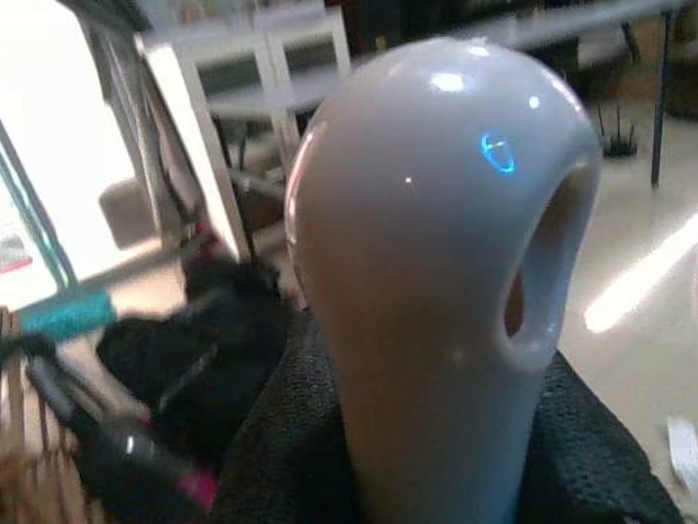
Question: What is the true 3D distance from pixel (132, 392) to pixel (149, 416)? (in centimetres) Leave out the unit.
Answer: 5.8

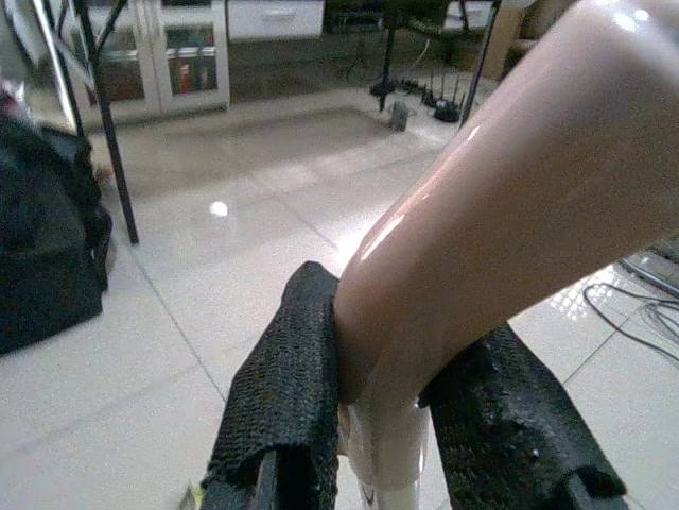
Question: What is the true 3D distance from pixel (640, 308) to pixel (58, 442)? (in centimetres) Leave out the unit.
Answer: 146.9

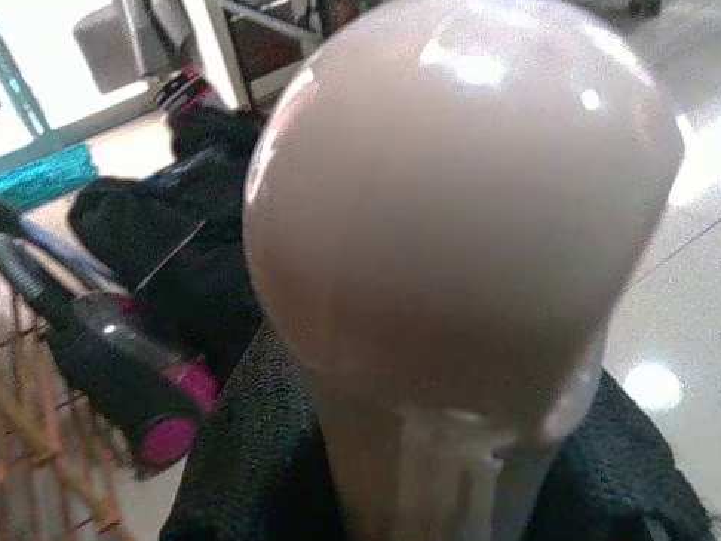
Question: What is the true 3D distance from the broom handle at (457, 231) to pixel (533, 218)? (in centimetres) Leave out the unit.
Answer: 0.7

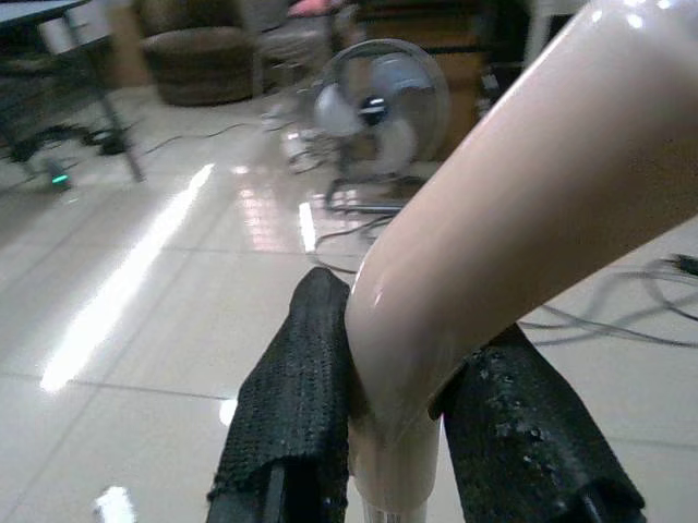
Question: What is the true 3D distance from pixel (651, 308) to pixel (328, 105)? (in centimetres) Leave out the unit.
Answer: 102.5

